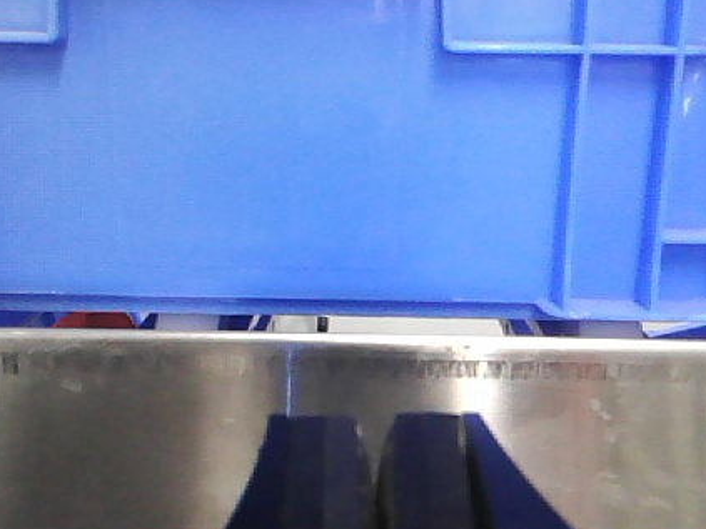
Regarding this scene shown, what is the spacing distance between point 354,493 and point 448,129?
0.616 feet

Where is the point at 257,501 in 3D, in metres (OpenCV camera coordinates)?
(-0.011, 0.026, 0.093)

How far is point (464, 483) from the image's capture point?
97mm

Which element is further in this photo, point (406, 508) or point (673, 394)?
point (673, 394)

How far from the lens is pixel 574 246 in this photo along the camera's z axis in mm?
277

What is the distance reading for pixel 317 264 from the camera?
0.277 m

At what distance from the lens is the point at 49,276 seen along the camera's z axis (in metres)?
0.281

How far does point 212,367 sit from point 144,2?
0.113m

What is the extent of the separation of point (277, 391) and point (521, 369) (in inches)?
2.71

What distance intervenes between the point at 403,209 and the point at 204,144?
68 millimetres

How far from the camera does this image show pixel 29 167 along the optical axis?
0.884ft

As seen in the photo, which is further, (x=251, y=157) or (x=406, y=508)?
(x=251, y=157)

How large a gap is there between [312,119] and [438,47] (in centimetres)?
4.5

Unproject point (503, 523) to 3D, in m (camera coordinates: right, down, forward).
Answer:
(0.015, 0.027, 0.086)

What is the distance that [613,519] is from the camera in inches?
8.85

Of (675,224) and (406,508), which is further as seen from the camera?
(675,224)

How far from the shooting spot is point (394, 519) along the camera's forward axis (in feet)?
0.297

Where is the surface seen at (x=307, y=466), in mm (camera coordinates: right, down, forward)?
(-5, 24, 98)

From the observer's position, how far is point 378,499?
9.8cm

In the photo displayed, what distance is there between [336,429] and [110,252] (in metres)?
0.191

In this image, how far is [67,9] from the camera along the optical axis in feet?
0.823
